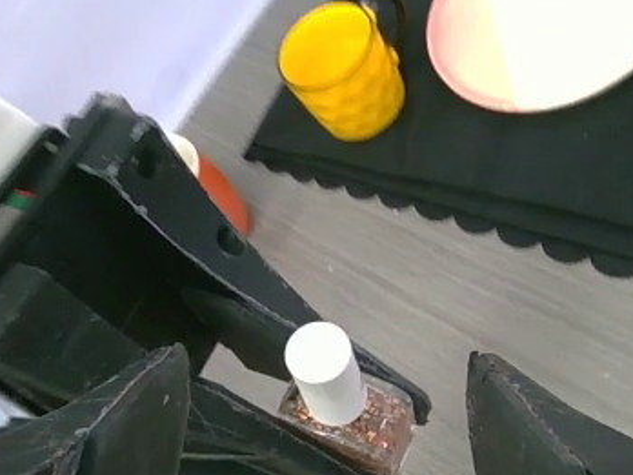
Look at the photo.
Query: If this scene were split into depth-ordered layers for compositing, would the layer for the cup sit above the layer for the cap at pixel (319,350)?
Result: no
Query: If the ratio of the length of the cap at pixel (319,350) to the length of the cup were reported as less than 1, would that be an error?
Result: no
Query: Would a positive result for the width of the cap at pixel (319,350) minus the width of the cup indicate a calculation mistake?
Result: yes
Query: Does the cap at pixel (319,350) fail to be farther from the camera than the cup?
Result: yes
